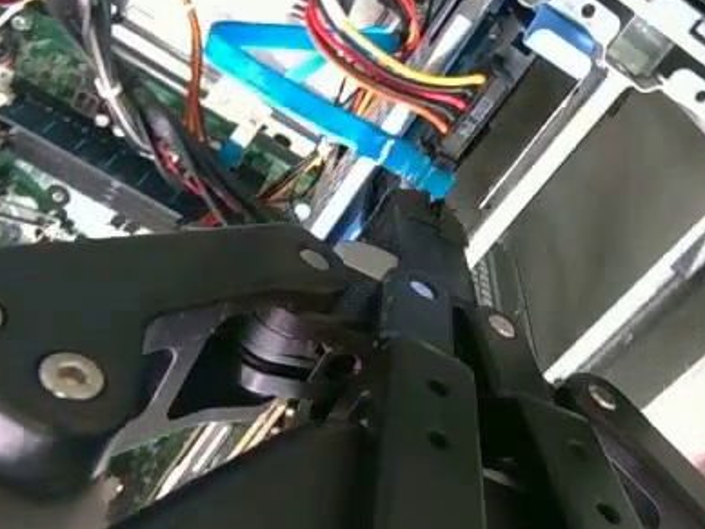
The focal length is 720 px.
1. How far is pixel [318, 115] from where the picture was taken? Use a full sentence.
From where the picture was taken, pixel [318, 115] is about 7 inches away.
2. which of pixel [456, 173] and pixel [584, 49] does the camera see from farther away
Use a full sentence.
Comparing how far pixel [456, 173] and pixel [584, 49] are from the camera, the farther is pixel [456, 173].
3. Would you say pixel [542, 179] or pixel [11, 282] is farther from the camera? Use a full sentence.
Comparing pixel [11, 282] and pixel [542, 179], the more distant object is pixel [542, 179].
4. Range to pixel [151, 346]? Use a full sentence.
The camera sees pixel [151, 346] at a depth of 3 inches.
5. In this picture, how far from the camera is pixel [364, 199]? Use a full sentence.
Along the camera's viewing axis, pixel [364, 199] is 8 inches out.
